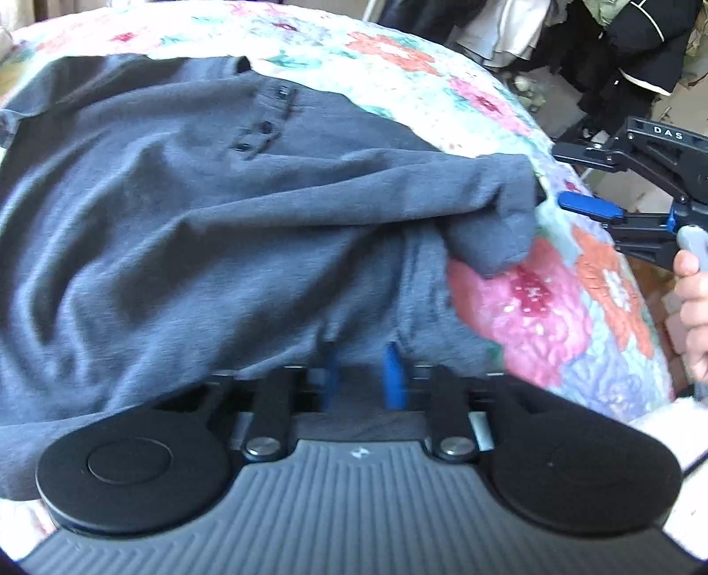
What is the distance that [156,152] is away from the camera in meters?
0.193

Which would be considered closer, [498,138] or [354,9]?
[498,138]

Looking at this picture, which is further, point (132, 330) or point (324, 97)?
point (324, 97)

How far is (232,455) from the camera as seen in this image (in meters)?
0.057

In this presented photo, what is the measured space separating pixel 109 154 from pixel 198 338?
0.171 metres

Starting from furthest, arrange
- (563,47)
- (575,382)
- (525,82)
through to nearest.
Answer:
(525,82) → (563,47) → (575,382)

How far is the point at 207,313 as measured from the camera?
0.478 ft

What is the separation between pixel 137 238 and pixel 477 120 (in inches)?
16.26

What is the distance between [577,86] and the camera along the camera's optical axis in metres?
1.004

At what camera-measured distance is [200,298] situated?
0.150 m

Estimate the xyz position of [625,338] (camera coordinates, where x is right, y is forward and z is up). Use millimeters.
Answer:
(289, 268, -69)

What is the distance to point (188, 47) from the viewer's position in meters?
0.304

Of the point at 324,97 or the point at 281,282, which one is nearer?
the point at 281,282

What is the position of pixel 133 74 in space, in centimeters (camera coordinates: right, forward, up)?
(-21.2, 21.5, 18.9)

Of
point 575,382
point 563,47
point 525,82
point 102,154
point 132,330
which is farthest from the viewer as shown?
point 525,82

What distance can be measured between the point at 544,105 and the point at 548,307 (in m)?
1.433

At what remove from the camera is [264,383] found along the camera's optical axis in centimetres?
8.6

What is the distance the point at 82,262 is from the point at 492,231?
258 millimetres

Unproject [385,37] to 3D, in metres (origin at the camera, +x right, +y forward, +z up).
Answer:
(0.050, 0.511, 0.451)

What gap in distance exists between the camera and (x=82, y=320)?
124 millimetres

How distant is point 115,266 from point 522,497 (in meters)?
0.190

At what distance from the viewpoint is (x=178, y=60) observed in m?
0.258

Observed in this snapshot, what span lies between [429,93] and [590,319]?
1.115 feet
